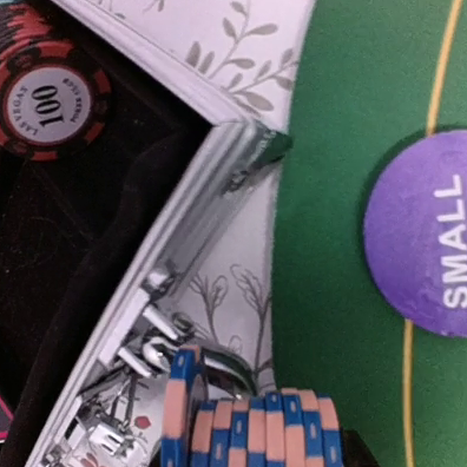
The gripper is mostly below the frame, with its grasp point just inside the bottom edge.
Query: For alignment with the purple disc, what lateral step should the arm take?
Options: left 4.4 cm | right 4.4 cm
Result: right 4.4 cm
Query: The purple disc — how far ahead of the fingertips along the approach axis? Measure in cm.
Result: 1.5 cm
